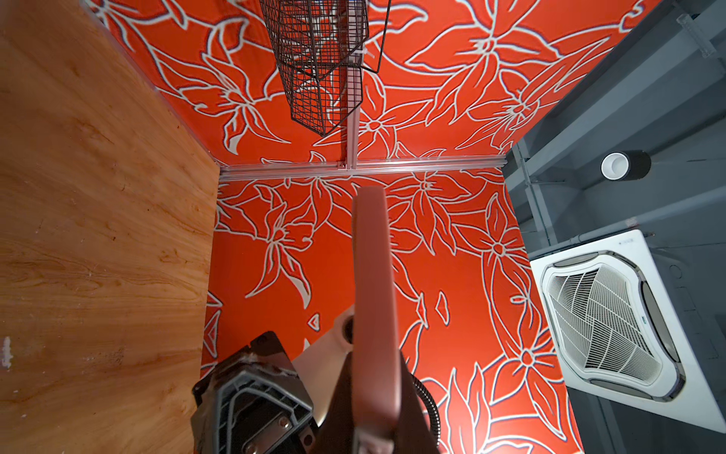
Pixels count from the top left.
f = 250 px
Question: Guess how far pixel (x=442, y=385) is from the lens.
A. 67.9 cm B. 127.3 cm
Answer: A.

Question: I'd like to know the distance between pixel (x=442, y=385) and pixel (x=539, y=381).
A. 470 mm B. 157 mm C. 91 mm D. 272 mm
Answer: D.

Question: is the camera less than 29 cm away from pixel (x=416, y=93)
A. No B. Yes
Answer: A.

